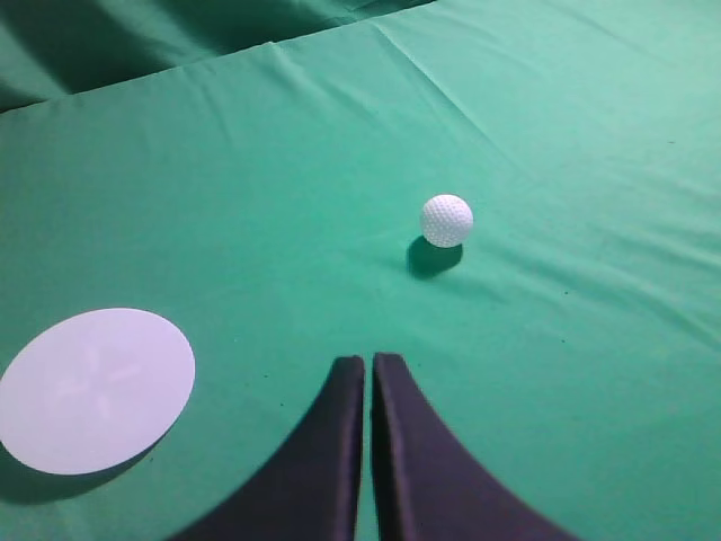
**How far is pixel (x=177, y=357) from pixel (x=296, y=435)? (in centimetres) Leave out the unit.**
31.3

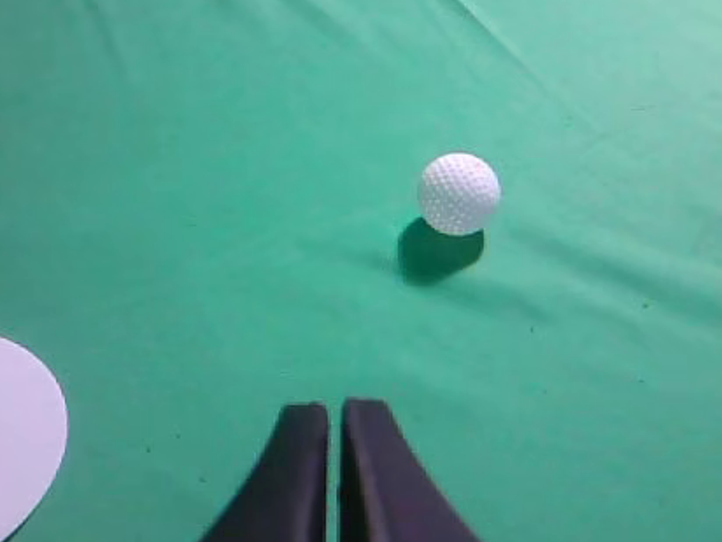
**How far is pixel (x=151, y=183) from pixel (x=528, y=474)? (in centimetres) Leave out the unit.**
25.2

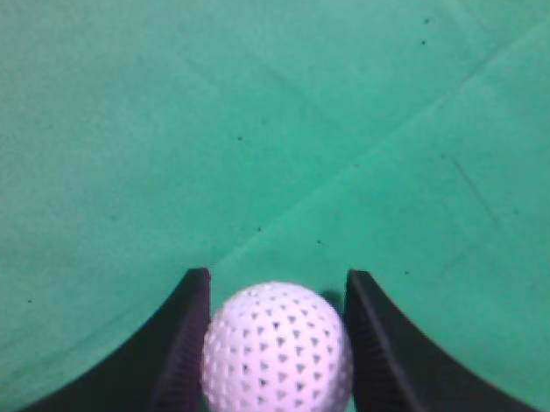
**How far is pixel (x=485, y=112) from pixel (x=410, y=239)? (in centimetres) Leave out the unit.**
4.8

